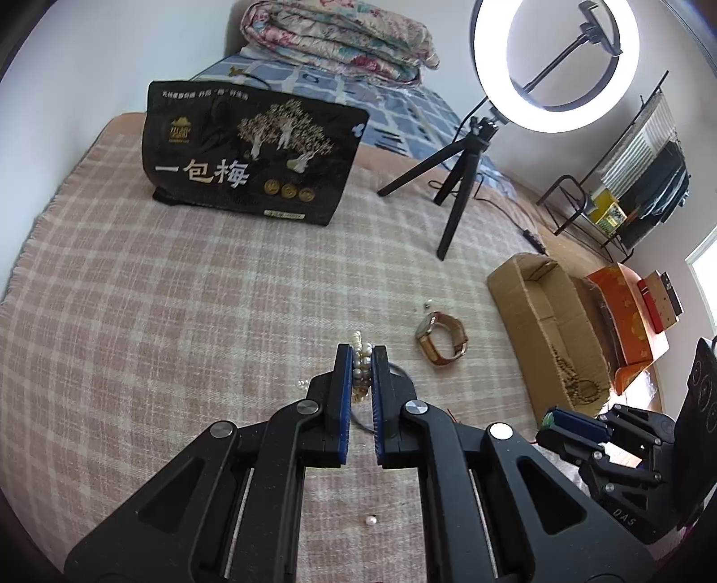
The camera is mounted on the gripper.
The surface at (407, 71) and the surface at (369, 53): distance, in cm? 16.5 cm.
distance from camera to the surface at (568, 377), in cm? 33.1 cm.
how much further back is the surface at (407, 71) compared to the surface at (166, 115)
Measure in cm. 63.9 cm.
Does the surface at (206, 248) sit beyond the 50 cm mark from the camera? Nope.
